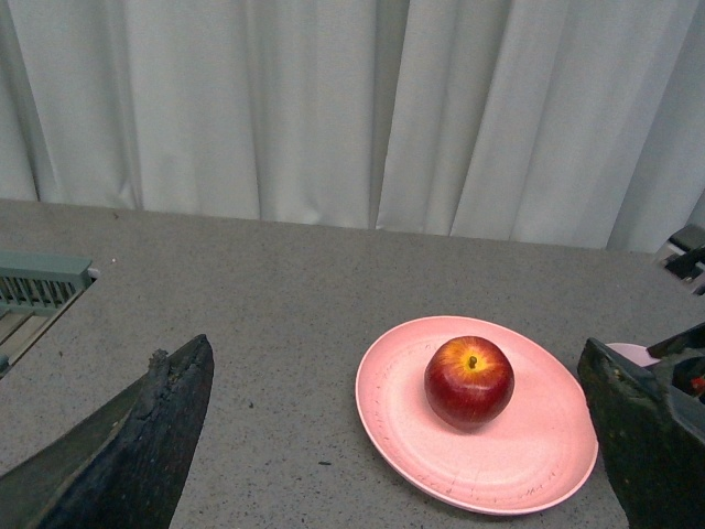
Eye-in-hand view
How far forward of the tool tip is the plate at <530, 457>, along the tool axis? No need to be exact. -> 175 millimetres
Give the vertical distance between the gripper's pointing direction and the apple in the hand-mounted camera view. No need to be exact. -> 204 millimetres down
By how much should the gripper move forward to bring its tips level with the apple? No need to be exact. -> 205 millimetres
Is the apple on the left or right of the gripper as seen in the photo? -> right
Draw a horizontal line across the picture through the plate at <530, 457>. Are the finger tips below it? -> no
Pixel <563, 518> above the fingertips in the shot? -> no
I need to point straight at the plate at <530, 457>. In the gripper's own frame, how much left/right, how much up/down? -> 149 millimetres right and 273 millimetres down
